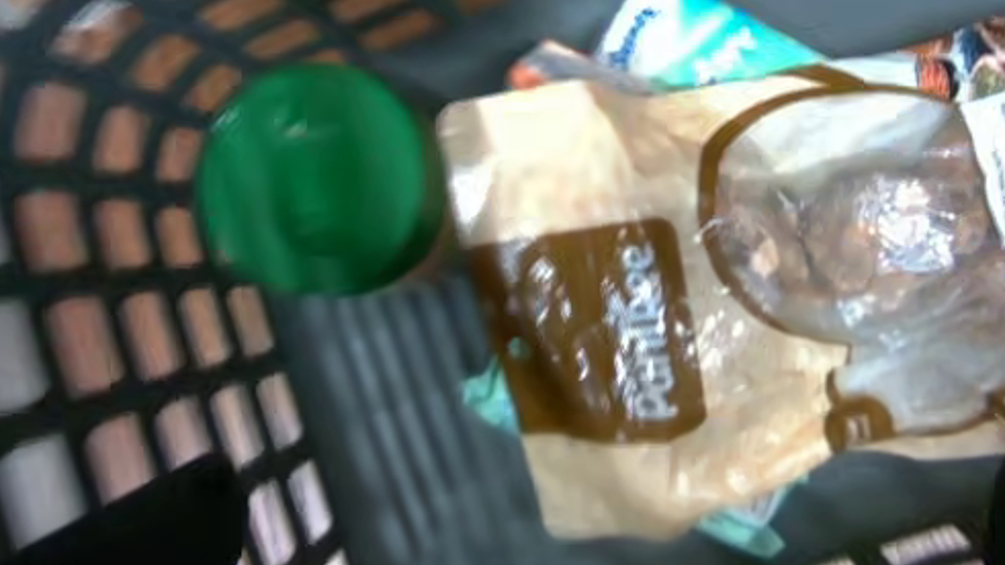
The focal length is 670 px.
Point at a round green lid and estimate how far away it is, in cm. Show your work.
Location: (320, 193)
Endpoints: (199, 178), (441, 178)
Apparent size = 441 - 199 = 242 px
True size ≈ 6.8 cm
Distance = focal length × true size / apparent size = 670 × 6.8 / 242 = 18.8 cm
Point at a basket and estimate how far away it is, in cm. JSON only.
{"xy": [111, 363], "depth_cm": 18.6}
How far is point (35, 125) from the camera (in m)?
0.178
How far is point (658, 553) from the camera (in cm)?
25.2
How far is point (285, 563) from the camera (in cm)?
22.0
